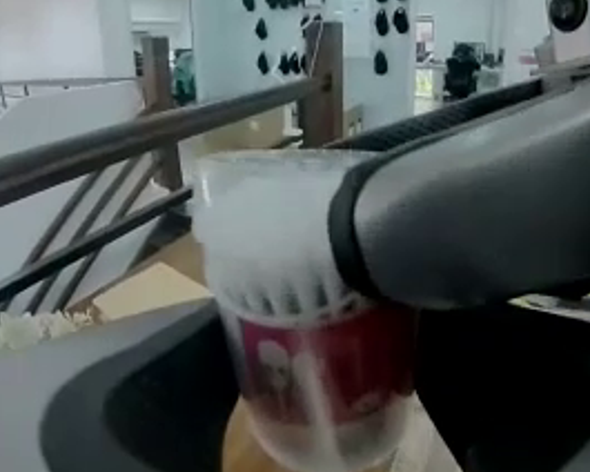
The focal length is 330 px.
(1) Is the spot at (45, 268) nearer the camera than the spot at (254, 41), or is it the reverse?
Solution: Closer: the spot at (45, 268)
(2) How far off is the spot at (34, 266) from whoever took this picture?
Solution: Maybe 0.63 m.
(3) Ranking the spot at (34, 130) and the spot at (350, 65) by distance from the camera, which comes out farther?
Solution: The spot at (350, 65) is further away.
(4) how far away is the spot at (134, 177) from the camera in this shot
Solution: 2.25 m or so.
